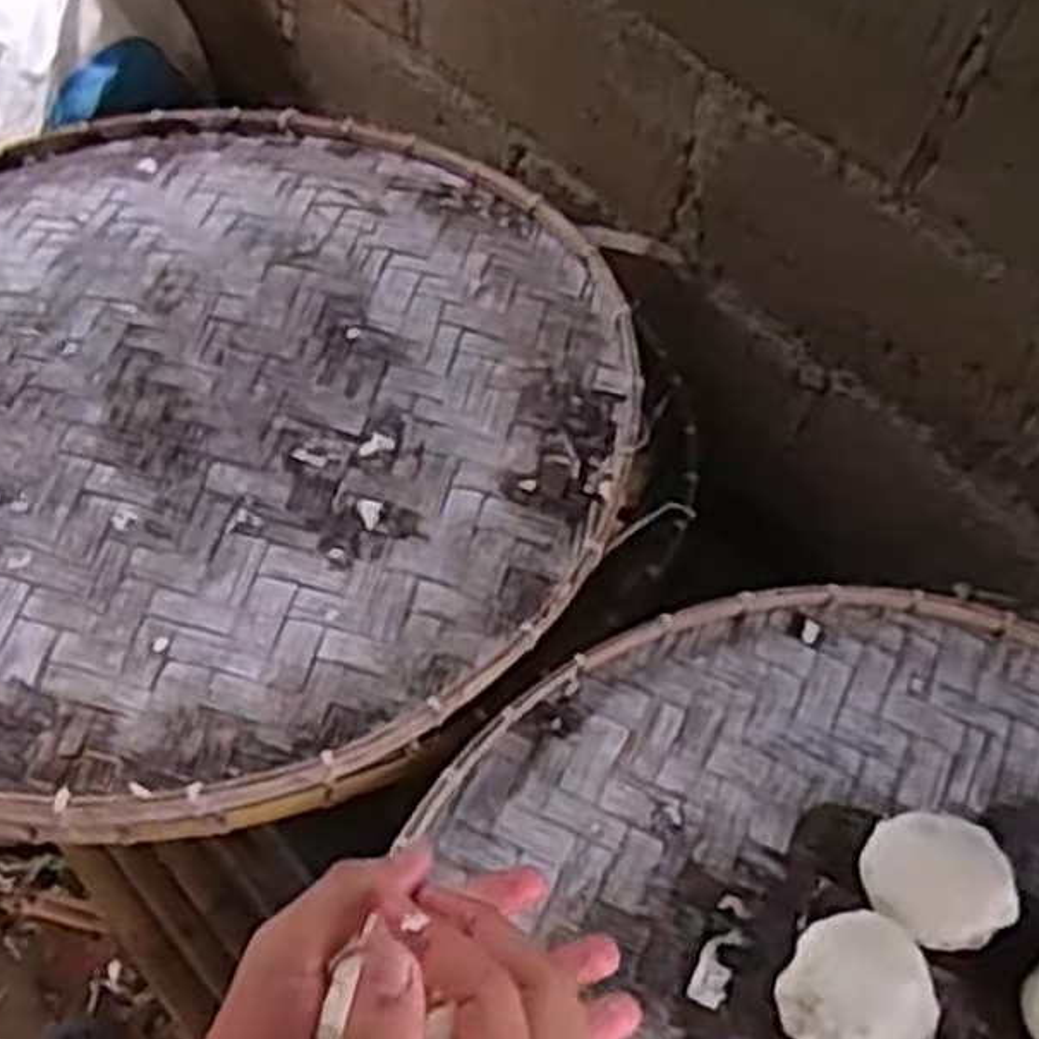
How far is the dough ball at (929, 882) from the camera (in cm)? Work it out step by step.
Edge pixels: (860, 882), (1015, 882)
True size ≈ 9.2 cm
Size in the image = 1015 − 860 = 155 px
Focal length ≈ 1310 px
Distance from the camera = focal length × true size ÷ size in the image = 1310 × 9.2 ÷ 155 = 77.8 cm
